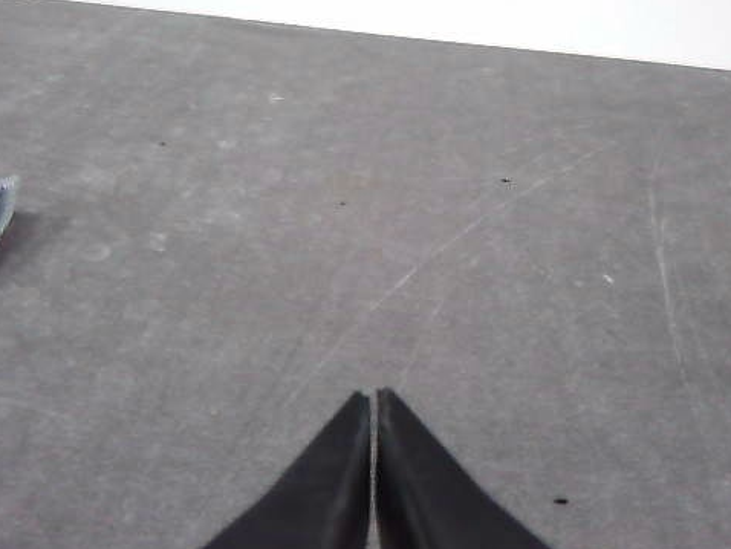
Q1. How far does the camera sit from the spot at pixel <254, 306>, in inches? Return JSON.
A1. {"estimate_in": 12.8}

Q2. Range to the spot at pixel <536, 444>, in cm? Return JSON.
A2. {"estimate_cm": 27.1}

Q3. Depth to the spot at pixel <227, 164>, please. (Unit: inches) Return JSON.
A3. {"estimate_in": 17.2}

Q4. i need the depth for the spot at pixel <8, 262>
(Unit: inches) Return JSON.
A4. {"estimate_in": 13.3}

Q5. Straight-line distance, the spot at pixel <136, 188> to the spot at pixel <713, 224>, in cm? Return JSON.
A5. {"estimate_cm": 34.8}

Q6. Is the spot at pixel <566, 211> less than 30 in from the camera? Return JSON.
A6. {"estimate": true}

